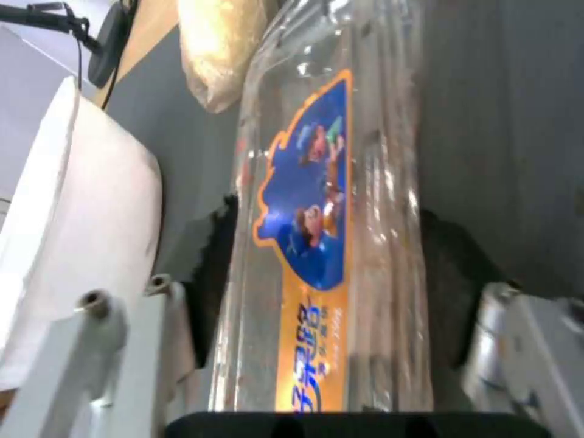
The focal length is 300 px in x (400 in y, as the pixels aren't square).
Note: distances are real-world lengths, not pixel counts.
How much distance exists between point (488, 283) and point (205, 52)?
0.729 ft

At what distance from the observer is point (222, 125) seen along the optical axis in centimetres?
25.8

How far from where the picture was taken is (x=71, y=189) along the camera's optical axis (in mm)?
221

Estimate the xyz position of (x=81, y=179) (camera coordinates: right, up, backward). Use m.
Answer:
(-0.165, 0.024, -0.229)

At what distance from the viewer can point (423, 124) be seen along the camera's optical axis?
0.468 ft

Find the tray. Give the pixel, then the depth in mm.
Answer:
[328,243], 125 mm

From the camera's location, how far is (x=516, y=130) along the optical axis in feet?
0.385

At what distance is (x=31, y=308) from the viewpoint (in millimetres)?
204

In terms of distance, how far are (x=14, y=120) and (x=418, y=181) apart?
46.30 inches

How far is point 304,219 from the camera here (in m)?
0.135

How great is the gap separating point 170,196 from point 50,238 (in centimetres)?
10.2

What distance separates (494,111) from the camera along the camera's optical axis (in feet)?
0.407

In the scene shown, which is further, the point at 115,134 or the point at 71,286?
the point at 115,134

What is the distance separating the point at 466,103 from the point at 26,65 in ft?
4.195

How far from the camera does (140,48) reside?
50.9cm

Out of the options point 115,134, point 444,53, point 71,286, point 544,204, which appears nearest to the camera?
point 544,204

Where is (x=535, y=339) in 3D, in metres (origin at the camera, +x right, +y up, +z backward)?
(0.056, -0.021, -0.067)

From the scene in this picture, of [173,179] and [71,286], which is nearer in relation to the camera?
[71,286]
